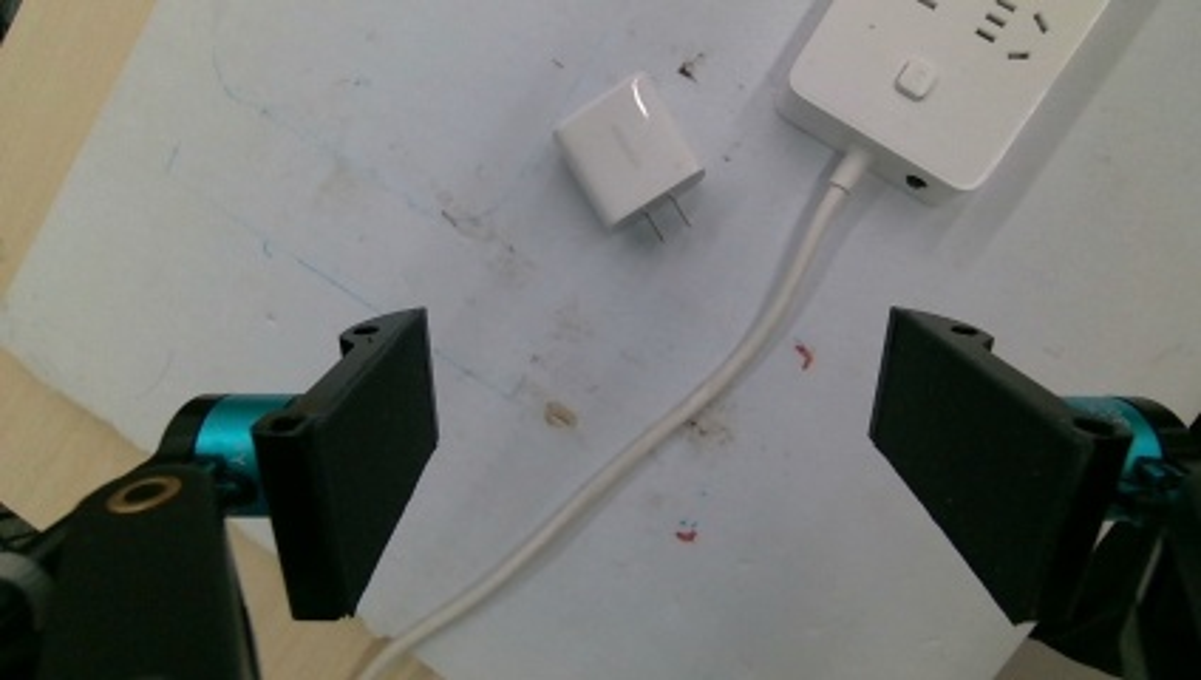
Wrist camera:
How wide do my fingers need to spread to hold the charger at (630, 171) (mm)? 44 millimeters
